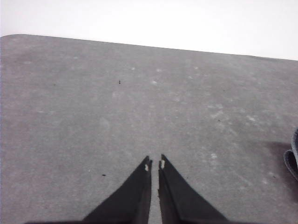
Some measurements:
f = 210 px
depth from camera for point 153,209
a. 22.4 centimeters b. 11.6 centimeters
a
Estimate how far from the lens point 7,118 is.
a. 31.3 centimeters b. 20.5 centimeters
a
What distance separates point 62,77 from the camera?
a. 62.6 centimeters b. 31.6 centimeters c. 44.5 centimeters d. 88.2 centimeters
c
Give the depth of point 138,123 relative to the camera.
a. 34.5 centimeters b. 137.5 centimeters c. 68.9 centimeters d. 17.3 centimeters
a
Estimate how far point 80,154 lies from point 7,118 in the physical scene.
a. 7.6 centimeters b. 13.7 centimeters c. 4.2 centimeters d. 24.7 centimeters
b
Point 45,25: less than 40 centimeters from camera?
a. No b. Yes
a
